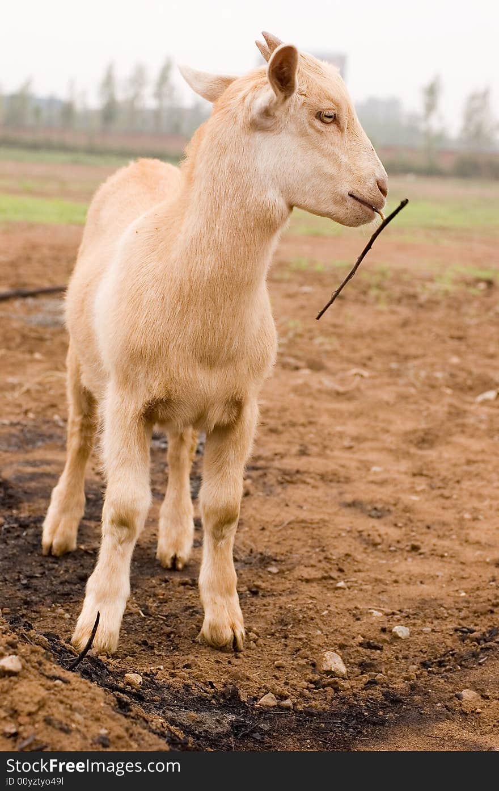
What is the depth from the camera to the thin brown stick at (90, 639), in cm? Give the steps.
Edges: (100, 615), (69, 670)
True size parallel to the image plane ≈ 23.8 cm
Apparent size = √((100 - 69)² + (670 - 615)²) = 63 px
Focal length ≈ 880 px
Depth = focal length · true size / apparent size = 880 · 23.8 / 63 = 332.4 cm
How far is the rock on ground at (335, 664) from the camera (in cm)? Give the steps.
Edges: (334, 651), (334, 675)
True size parallel to the image plane ≈ 11.5 cm
Apparent size = 675 - 651 = 24 px
Depth = focal length · true size / apparent size = 880 · 11.5 / 24 = 421.7 cm
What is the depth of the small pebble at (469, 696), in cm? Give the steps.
Edges: (456, 696), (478, 695)
True size parallel to the image plane ≈ 10.1 cm
Apparent size = √((478 - 456)² + (696 - 695)²) = 22 px
Depth = focal length · true size / apparent size = 880 · 10.1 / 22 = 404.0 cm
